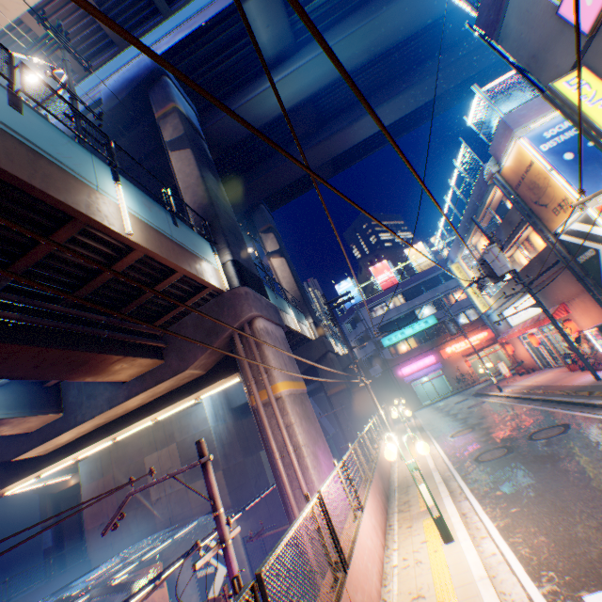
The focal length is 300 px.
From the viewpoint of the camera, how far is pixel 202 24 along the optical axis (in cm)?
1772

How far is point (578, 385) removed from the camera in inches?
572

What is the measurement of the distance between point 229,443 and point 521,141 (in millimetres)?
26017

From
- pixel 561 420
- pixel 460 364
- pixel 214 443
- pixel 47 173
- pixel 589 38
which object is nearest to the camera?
pixel 47 173

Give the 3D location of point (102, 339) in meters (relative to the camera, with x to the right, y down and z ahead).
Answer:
(-6.46, 1.24, 9.77)

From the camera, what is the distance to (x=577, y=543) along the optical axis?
523 centimetres

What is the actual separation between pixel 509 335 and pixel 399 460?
15421 mm

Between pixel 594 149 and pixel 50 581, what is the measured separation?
38.7 metres

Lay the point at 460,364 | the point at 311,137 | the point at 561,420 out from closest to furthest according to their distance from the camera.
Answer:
the point at 561,420 < the point at 311,137 < the point at 460,364

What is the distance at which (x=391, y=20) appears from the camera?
20.1 meters

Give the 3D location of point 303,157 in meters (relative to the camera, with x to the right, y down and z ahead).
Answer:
(0.03, -1.62, 3.40)

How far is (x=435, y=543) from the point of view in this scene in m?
6.66

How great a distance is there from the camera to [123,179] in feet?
29.8

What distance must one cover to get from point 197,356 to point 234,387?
15166mm

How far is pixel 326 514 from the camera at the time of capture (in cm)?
515

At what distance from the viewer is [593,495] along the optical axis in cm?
631

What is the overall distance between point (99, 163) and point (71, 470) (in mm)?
31656

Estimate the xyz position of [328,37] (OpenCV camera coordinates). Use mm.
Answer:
(1874, -17819, 20328)

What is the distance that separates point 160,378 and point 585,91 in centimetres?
1605

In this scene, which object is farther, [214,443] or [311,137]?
[311,137]

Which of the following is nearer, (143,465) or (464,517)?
(464,517)

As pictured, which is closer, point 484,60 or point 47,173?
point 47,173

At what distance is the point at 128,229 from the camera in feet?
26.3
